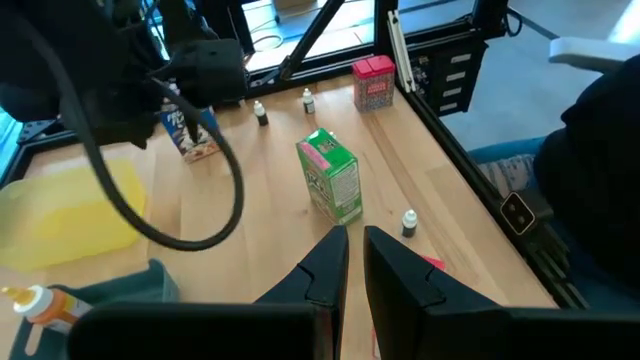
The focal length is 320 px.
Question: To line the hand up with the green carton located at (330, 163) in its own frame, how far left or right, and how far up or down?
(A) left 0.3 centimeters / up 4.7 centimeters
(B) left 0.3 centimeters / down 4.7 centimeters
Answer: (B) left 0.3 centimeters / down 4.7 centimeters

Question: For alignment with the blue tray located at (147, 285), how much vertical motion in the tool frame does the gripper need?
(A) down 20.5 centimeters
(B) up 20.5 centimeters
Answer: (A) down 20.5 centimeters

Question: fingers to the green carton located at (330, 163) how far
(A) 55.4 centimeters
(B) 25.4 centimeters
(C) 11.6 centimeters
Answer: (B) 25.4 centimeters

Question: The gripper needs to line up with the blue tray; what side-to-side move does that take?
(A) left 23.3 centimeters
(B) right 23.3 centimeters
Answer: (A) left 23.3 centimeters

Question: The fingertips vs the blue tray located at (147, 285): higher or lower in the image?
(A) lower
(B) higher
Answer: (B) higher

